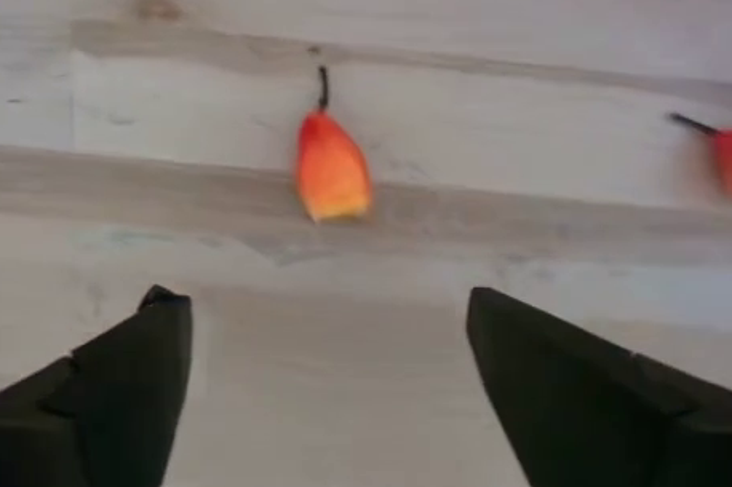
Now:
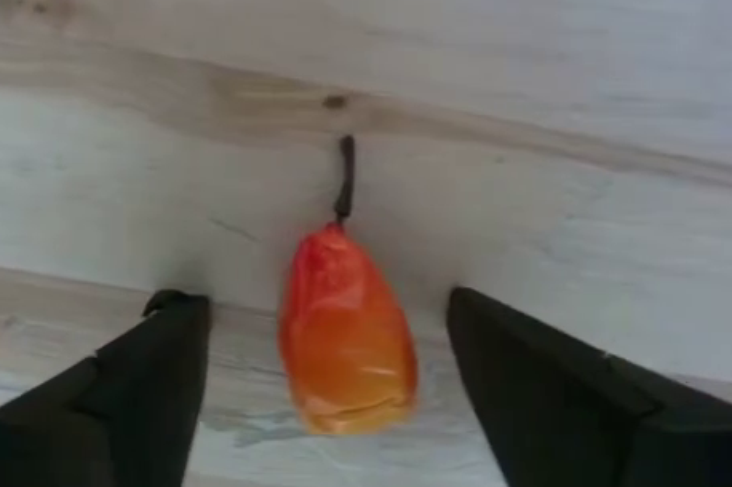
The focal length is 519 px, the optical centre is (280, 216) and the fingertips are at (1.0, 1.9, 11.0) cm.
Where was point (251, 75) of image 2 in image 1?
[270, 40]
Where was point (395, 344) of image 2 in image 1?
[356, 167]
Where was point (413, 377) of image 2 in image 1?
[368, 188]
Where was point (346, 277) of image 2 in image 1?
[327, 132]
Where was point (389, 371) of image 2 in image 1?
[353, 183]
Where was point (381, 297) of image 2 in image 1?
[346, 142]
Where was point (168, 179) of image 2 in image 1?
[230, 99]
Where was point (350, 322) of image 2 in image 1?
[330, 154]
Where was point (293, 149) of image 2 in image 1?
[296, 78]
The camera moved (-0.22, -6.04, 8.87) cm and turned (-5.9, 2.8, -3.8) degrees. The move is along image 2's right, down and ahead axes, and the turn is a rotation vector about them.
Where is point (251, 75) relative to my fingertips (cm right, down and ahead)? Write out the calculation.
Same point in image 1: (270, 40)
Lens distortion: small
Without the rotation = (270, 40) rotated by (5.9, -2.8, 3.8) degrees = (258, -23)
Shift in y = -23 − 75 = -98 px
Pixels from centre = -23 − 216 = -239 px
Depth = (focal length × move down − pixels from centre × move ahead) / shift = (519 × (-6.04) − (-239) × 8.87) / (-98) = (-3134.76 − (-2119.93)) / (-98) = -1014.83 / (-98) = 10.4 cm
Right of the camera = (x − centre x) × depth / focal length = (251 − 280) × 10.4 / 519 = -0.6 cm
Down from the camera = (y − centre y) × depth / focal length = (75 − 216) × 10.4 / 519 = -2.8 cm
From the fingertips = (right, down, depth) − fingertips = (-0.6, -2.8, 10.4) − (1.0, 1.9, 11.0) = (-1.6, -4.7, -0.6) cm
Between the fingers? no
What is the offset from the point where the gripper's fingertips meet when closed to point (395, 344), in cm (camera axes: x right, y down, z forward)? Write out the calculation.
Same point in image 1: (356, 167)
Lens distortion: small
Without the rotation = (356, 167) rotated by (5.9, -2.8, 3.8) degrees = (336, 117)
Shift in y = 117 − 344 = -227 px
Pixels from centre = 117 − 216 = -99 px
Depth = (focal length × move down − pixels from centre × move ahead) / shift = (519 × (-6.04) − (-99) × 8.87) / (-227) = (-3134.76 − (-878.13)) / (-227) = -2256.63 / (-227) = 9.9 cm
Right of the camera = (x − centre x) × depth / focal length = (395 − 280) × 9.9 / 519 = 2.2 cm
Down from the camera = (y − centre y) × depth / focal length = (344 − 216) × 9.9 / 519 = 2.4 cm
From the fingertips = (right, down, depth) − fingertips = (2.2, 2.4, 9.9) − (1.0, 1.9, 11.0) = (1.2, 0.5, -1.1) cm
Between the fingers? yes
